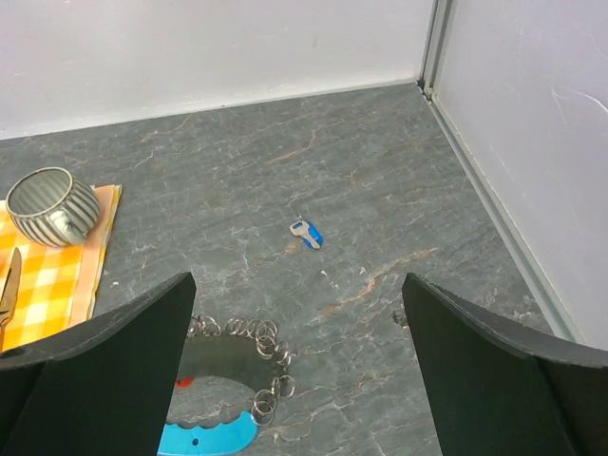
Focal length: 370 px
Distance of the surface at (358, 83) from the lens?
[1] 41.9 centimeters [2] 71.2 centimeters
2

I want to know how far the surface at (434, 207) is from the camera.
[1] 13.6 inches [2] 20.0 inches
2

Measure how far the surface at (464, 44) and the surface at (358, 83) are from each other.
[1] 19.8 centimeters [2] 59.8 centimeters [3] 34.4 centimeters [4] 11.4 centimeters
1

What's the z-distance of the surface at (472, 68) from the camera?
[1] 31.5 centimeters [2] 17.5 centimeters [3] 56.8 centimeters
3

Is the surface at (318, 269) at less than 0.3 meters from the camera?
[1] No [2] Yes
1

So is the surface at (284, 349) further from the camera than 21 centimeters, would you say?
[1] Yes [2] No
1

